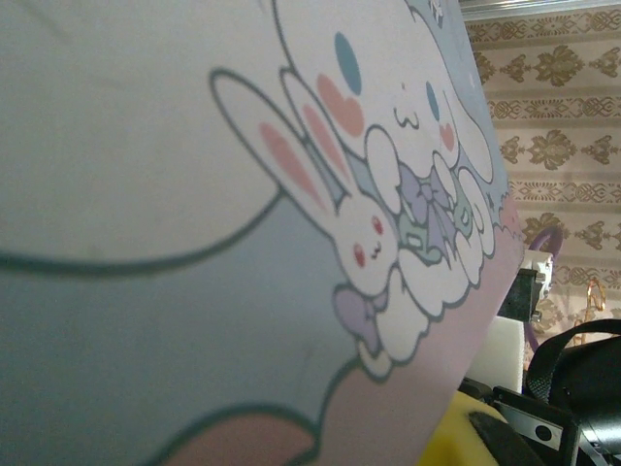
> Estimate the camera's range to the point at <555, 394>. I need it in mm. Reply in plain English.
The distance between the lens and the point at <555, 394> is 210 mm.
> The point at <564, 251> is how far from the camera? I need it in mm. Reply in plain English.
Relative to the camera, the point at <564, 251> sits at a depth of 633 mm.
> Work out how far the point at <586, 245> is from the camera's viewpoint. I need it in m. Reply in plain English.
From where the picture was taken, the point at <586, 245> is about 0.623 m away.
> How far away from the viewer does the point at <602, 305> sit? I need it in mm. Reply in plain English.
The estimated depth of the point at <602, 305> from the camera is 610 mm.
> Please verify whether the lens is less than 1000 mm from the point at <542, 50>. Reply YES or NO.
YES.
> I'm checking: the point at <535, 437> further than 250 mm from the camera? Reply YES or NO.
NO.
